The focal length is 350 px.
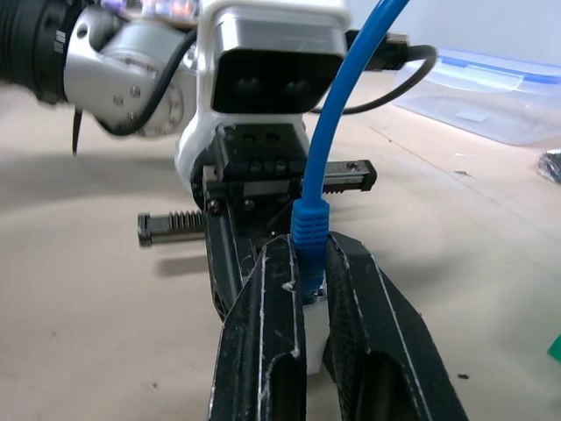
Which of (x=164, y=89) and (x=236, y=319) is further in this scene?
(x=164, y=89)

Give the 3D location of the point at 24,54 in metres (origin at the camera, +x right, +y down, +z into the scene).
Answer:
(-0.120, -0.075, 0.164)

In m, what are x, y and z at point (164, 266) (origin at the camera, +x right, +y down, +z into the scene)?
(-0.045, 0.022, 0.139)

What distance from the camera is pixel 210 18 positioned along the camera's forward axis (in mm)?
100

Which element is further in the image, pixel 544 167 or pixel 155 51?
pixel 544 167

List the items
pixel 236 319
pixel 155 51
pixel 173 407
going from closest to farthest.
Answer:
pixel 236 319 < pixel 173 407 < pixel 155 51

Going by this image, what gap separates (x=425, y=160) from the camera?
0.914ft

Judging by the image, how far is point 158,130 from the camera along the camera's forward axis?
0.191m

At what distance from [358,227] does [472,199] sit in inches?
3.95

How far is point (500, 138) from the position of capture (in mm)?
318

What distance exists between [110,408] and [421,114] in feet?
1.253

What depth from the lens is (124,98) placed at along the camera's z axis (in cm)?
17.3

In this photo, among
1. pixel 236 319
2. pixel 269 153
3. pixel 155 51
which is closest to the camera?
pixel 236 319

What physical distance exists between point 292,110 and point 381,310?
9.0 cm

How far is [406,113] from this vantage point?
0.381 meters

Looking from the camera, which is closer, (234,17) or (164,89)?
(234,17)

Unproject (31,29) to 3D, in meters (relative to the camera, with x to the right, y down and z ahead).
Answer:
(-0.114, -0.085, 0.161)

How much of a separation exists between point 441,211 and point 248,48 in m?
0.160

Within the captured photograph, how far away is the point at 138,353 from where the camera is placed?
4.22 inches

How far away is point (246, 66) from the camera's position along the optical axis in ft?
0.342

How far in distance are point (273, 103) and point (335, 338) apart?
0.281ft

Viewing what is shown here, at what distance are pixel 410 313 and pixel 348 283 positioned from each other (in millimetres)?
13

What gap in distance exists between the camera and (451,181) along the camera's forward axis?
0.247 meters
